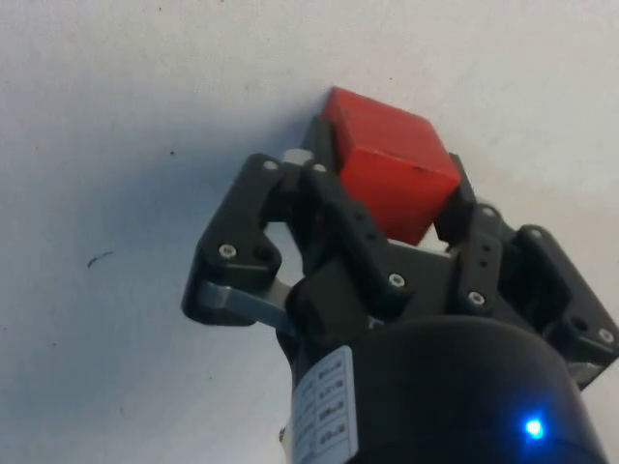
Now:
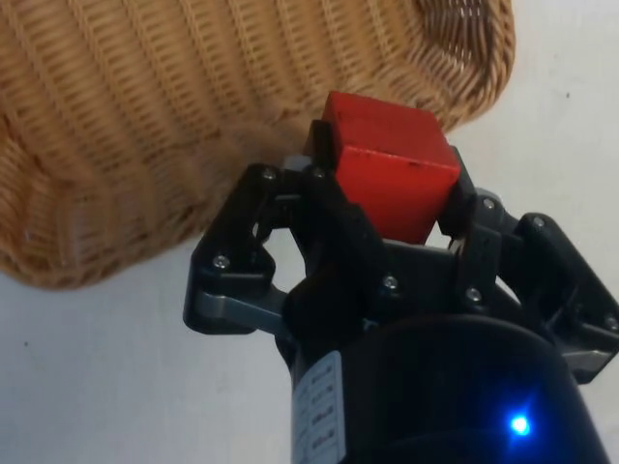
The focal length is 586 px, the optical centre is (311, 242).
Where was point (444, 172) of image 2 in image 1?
moved
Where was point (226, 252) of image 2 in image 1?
moved
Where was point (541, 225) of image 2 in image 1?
moved
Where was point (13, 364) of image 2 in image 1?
out of view
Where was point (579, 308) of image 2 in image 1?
moved
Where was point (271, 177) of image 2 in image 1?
moved
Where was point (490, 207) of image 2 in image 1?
moved
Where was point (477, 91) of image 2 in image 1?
out of view
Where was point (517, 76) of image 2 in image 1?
out of view
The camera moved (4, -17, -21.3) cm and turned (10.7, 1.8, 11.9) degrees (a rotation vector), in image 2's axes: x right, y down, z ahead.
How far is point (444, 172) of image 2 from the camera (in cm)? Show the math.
Match in image 1: it moved, so can't triangulate
Estimated depth ≈ 20.0 cm
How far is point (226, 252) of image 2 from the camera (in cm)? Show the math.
Match in image 1: it moved, so can't triangulate
Estimated depth ≈ 15.4 cm
